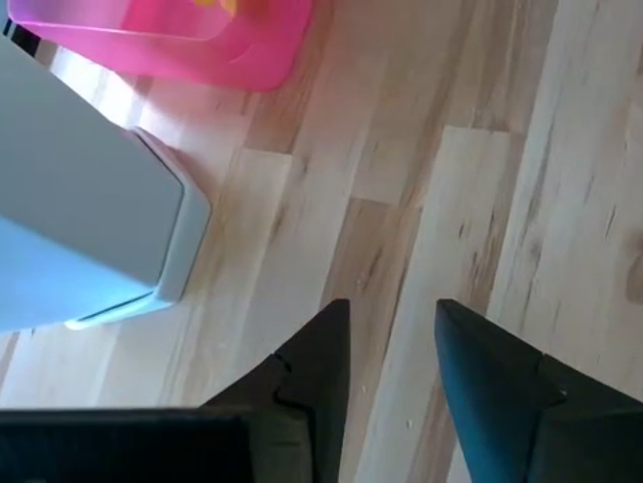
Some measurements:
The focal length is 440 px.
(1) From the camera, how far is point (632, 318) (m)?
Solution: Roughly 0.183m.
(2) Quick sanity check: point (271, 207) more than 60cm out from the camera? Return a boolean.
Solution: False
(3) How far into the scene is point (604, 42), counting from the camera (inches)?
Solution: Roughly 8.4in.
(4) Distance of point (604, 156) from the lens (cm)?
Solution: Roughly 20.2cm.
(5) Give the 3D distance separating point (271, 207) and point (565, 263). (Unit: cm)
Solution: Roughly 16.8cm.
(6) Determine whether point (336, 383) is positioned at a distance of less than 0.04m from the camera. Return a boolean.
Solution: False
